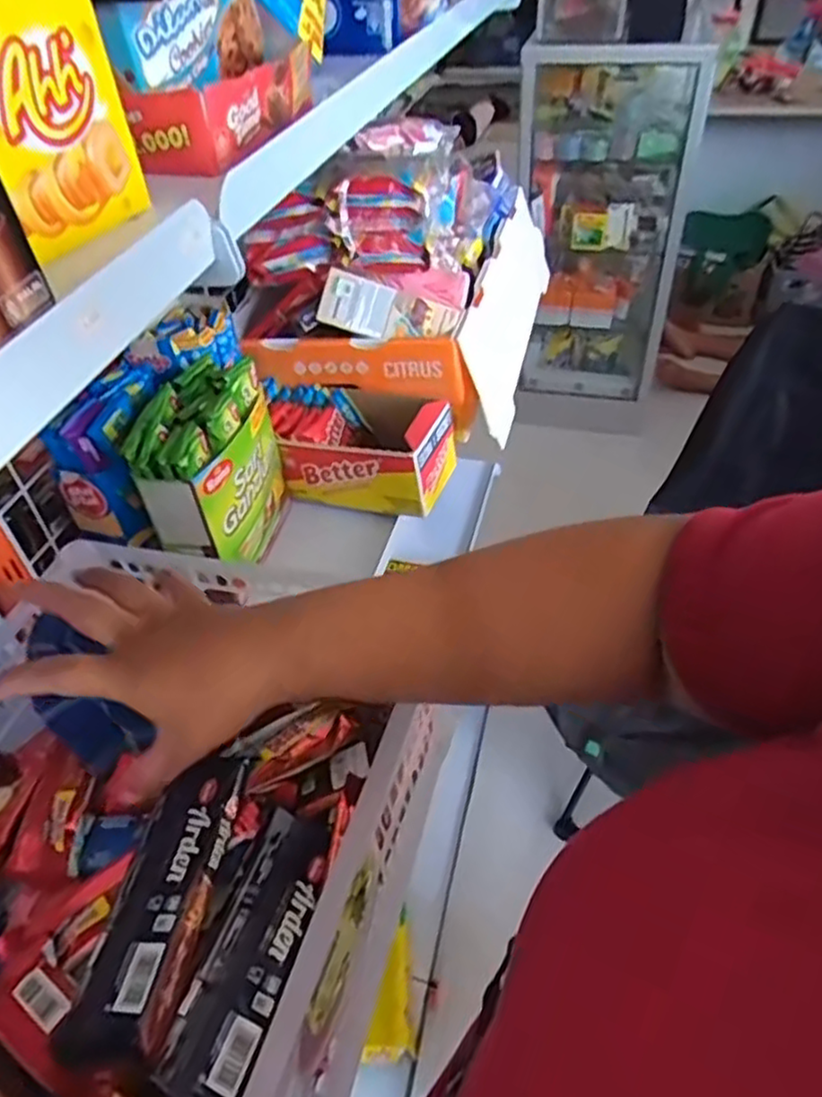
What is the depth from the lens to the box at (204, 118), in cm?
43.2
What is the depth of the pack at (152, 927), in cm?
40.0
